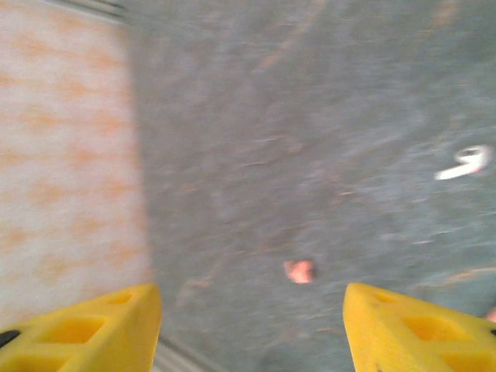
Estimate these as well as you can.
Q: Suppose a gust pushed the white earbud located at [465, 163] leftward in the camera's view. Would that bring it nearer to the pink earbud located at [300, 270] side to side?
A: Yes.
Q: Going left to right through the image, is the white earbud located at [465, 163] the first of the white earbud located at [465, 163] and the pink earbud located at [300, 270] you would count?
A: No.
Q: Suppose a depth sensor's output is colored so far things are bright and near things are dark. Which of the white earbud located at [465, 163] or the pink earbud located at [300, 270] shows up darker?
A: The white earbud.
Q: To touch the white earbud located at [465, 163], would the camera have to travel farther than the pink earbud located at [300, 270] is from it?
A: No.
